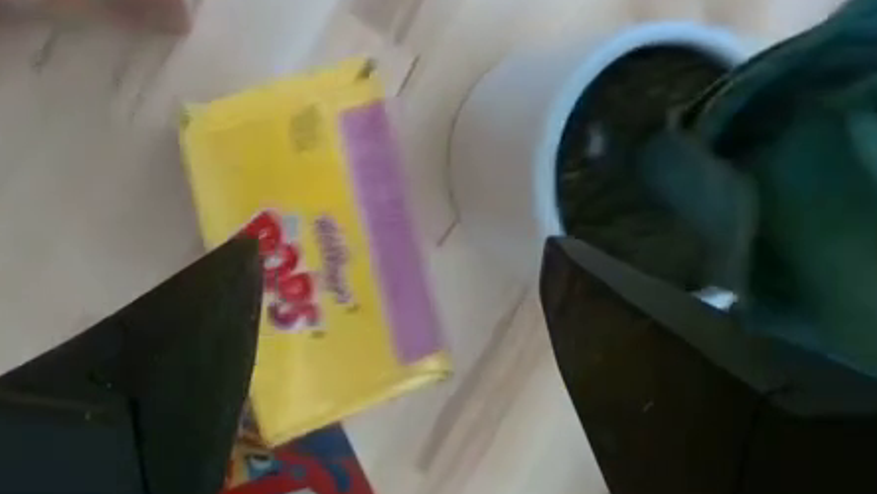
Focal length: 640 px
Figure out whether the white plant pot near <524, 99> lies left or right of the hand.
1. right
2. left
1. right
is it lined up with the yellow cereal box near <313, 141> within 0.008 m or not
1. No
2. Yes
1. No
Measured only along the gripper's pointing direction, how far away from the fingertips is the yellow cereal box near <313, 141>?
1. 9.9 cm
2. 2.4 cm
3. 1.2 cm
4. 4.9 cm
4. 4.9 cm
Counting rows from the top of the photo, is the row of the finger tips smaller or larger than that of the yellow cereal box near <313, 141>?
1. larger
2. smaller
1. larger
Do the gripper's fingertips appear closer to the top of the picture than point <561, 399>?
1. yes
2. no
1. yes
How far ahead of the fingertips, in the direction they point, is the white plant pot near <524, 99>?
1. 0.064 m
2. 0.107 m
2. 0.107 m
